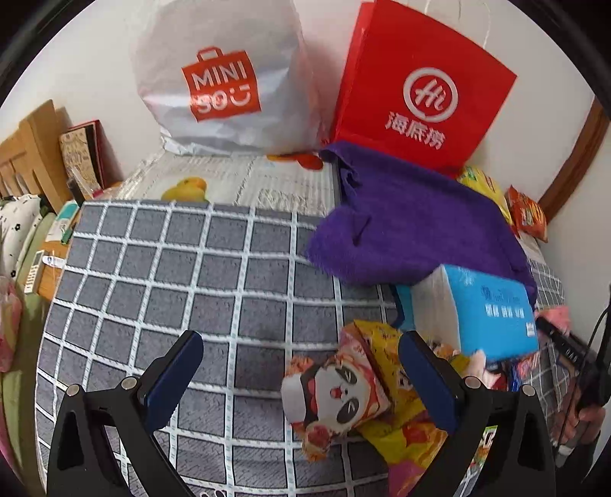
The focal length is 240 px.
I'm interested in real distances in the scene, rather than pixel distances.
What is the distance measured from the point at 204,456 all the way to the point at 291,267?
172mm

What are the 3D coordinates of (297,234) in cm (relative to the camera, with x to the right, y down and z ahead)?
(-0.3, -3.0, 22.5)

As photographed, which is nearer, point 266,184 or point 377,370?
point 377,370

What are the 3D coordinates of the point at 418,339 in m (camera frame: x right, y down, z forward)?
(0.053, 0.034, 0.094)

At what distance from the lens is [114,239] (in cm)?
18.2

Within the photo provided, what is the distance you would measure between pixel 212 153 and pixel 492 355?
397mm

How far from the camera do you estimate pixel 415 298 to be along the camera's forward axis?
0.681 feet

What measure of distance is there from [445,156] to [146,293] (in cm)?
43.0

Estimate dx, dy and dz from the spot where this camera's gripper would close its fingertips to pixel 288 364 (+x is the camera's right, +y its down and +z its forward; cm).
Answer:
(-0.9, 3.9, 3.5)

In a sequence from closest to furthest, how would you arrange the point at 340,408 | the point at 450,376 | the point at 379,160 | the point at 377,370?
the point at 450,376, the point at 340,408, the point at 377,370, the point at 379,160

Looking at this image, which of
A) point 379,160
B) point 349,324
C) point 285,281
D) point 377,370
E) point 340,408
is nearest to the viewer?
point 340,408

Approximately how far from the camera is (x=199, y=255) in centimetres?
19.8

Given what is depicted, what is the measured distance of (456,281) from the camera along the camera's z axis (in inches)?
6.44

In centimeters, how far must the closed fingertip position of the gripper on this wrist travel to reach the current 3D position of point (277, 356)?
5.2

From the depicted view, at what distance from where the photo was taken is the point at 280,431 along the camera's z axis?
13.5 cm

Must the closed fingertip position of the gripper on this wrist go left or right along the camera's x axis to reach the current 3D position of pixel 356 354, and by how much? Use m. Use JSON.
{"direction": "right", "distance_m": 0.035}

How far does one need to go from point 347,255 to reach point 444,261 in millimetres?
148

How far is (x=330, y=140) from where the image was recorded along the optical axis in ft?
1.138

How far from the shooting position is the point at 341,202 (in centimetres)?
22.6

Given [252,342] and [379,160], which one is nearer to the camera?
[252,342]

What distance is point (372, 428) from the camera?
133 millimetres

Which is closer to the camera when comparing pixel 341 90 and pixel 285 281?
pixel 285 281

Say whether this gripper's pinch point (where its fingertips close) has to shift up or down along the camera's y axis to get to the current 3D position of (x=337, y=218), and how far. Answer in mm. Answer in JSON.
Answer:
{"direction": "up", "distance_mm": 76}

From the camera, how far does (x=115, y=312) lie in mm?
154

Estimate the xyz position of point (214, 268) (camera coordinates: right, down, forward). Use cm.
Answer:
(-7.5, 0.3, 19.5)

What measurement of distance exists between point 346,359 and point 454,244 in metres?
0.248

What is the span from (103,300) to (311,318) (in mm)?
190
